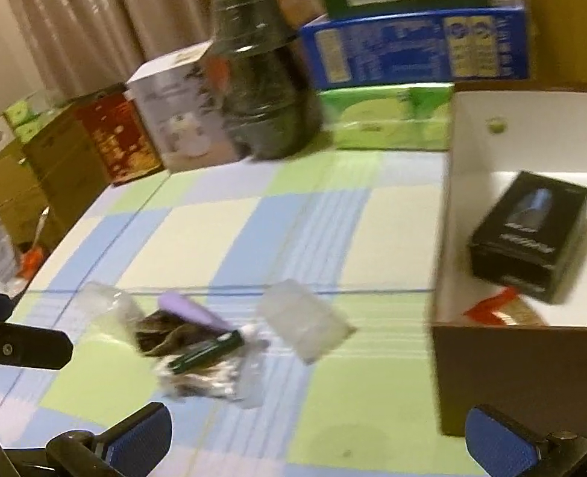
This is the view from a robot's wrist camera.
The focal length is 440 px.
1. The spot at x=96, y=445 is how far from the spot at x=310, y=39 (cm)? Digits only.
56.4
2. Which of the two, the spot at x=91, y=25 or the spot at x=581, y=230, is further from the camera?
spot at x=91, y=25
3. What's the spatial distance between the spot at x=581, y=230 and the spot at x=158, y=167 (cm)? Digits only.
66.1
